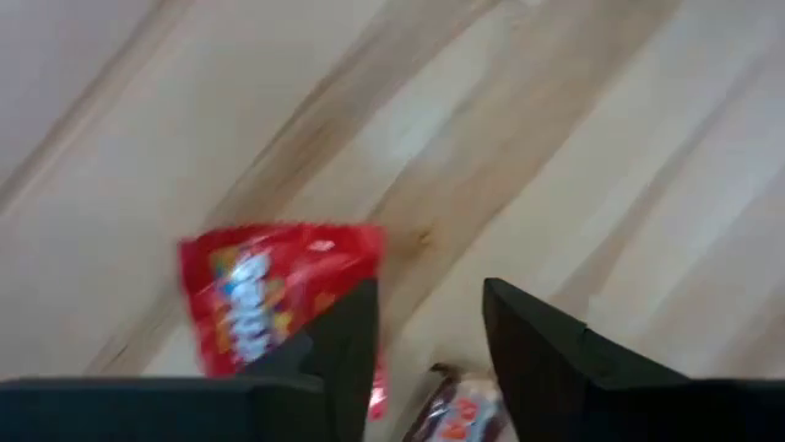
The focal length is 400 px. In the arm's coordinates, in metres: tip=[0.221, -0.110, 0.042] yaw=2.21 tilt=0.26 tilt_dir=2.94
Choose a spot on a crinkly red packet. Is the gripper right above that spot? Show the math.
Crinkly red packet: pixel (268, 271)
Going straight down, the gripper lands at: (396, 250)
Gap right in the image: about -0.049 m
Gap up in the image: about -0.002 m
Image right, in the arm's axes = (cos(yaw), sin(yaw)) = (cos(2.21), sin(2.21)) = (-0.597, 0.803)
Image up, in the arm's axes = (-sin(yaw), cos(yaw)) = (-0.803, -0.597)
Move = gap right * image right + gap up * image up = -0.049 * (-0.597, 0.803) + (-0.002) * (-0.803, -0.597) = (0.031, -0.038) m
Target = tip + move = (0.221, -0.110) + (0.031, -0.038) = (0.252, -0.148) m
Length of the move = sqrt(0.031^2 + (-0.038)^2) = 0.049 m
Lined up (within 0.02 m)? 0.049 >= 0.02, so no
